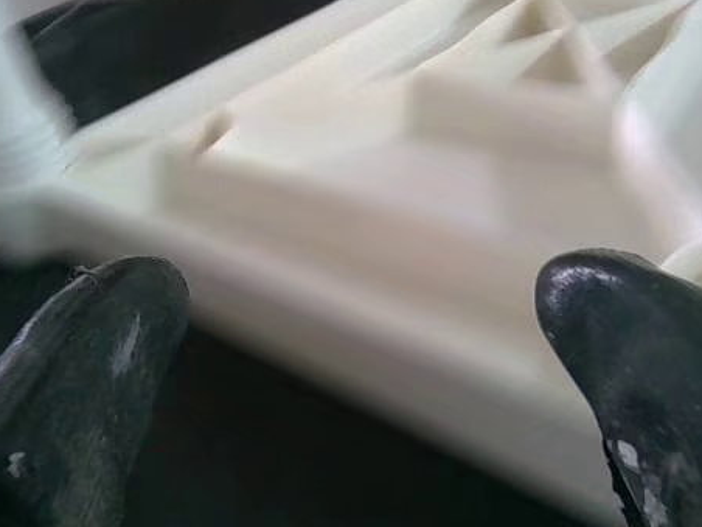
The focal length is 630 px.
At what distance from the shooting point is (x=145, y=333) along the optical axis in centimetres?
8.3

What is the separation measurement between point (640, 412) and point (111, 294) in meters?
0.066

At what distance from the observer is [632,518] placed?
0.259ft

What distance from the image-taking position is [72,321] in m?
0.073

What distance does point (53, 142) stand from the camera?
9.84 inches

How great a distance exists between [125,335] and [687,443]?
0.213ft

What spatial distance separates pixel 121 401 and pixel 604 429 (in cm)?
6.2

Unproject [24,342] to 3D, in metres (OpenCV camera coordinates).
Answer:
(-0.037, 0.009, 0.070)

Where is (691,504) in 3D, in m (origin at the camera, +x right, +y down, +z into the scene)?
(0.035, 0.025, 0.069)

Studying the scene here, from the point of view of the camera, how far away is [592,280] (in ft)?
0.294

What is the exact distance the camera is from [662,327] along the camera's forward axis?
7.5cm

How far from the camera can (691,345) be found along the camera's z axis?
0.234 ft

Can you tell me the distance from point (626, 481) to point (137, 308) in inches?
2.57

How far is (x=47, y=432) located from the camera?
63 mm

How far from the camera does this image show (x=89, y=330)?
73mm

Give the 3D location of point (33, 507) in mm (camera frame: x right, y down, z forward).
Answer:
(-31, 24, 61)

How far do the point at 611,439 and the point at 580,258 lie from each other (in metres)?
0.026
